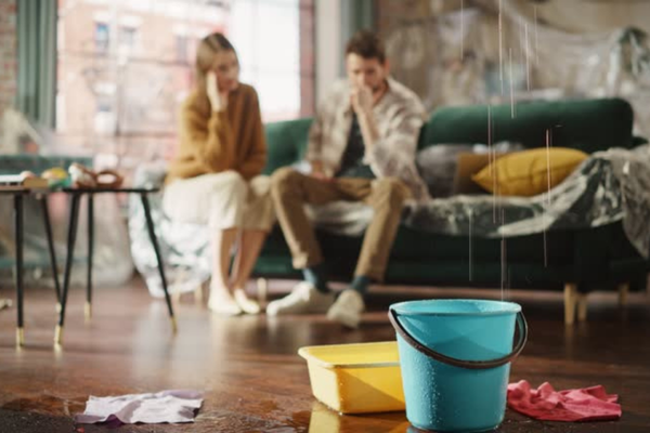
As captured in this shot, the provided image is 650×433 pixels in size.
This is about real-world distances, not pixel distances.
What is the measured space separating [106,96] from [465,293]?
2.40 m

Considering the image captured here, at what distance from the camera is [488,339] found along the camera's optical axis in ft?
4.78

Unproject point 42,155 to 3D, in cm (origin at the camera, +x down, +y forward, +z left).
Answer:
(-29, 430, 132)

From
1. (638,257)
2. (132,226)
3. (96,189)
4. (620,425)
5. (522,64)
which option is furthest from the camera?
(522,64)

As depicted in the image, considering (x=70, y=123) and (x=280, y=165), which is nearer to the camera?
(x=280, y=165)

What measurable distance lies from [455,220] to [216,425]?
177 cm

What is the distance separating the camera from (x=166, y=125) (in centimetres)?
536

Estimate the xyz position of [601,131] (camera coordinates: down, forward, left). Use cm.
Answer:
(-31, 339, -102)

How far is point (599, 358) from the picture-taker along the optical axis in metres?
2.24

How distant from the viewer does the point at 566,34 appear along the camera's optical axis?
531cm

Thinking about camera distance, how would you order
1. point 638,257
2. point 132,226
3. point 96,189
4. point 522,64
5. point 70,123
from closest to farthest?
point 96,189, point 638,257, point 132,226, point 70,123, point 522,64

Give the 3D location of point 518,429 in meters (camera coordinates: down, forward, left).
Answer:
(0.36, 1.54, -0.32)

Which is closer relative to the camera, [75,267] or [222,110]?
[222,110]

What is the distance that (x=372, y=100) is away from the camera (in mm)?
3484

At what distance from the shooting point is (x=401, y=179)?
333cm

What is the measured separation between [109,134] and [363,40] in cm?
229

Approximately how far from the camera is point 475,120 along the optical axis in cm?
376

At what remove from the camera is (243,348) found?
2488 mm

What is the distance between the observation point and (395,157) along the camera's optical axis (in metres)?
3.35

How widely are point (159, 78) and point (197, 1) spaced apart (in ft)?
1.80

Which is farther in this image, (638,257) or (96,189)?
(638,257)

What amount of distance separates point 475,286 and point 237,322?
872 millimetres

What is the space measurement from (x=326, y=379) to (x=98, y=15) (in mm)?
3888
